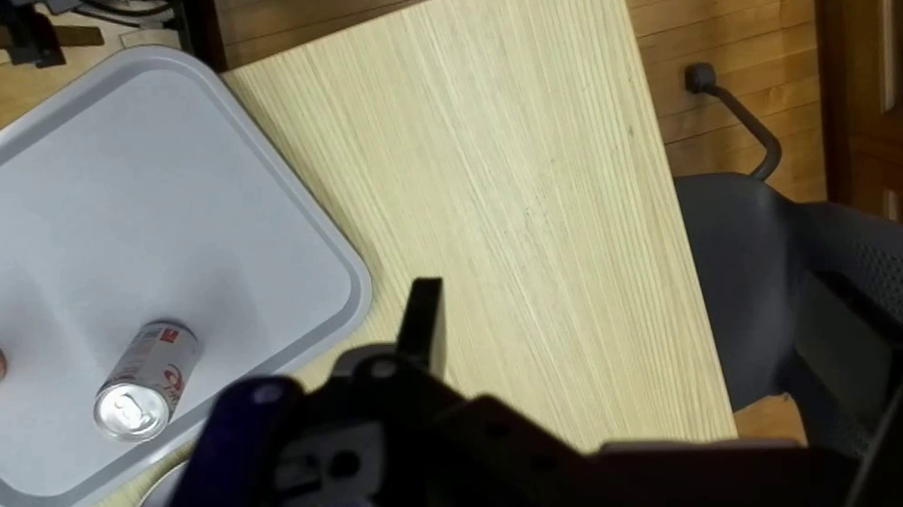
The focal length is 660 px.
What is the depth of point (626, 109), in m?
0.626
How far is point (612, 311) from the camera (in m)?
0.692
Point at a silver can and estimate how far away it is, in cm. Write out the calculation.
Position in the image: (156, 367)
Opposite edges: (116, 438), (178, 325)
Apparent span = sqrt((178 - 116)^2 + (438 - 325)^2) = 129 px
Real span: about 10.5 cm
Distance = focal length * real span / apparent span = 660 * 10.5 / 129 = 53.7 cm
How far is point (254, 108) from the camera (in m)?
0.559
